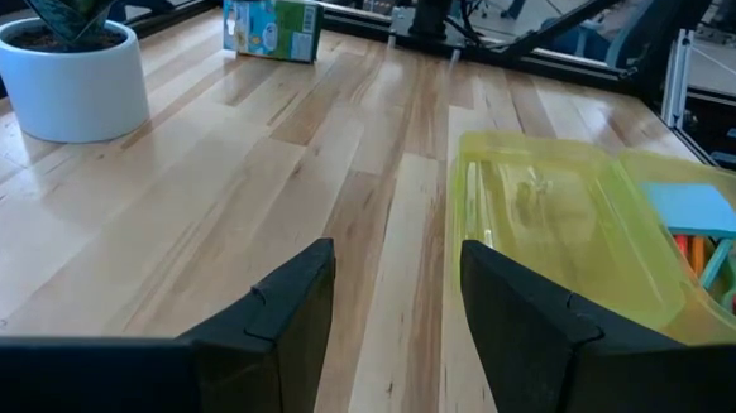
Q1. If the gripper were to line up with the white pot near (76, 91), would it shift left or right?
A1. left

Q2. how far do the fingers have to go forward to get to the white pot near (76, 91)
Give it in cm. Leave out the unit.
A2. 21.5

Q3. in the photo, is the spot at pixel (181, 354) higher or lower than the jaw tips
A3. lower

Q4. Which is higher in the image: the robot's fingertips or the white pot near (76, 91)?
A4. the white pot near (76, 91)

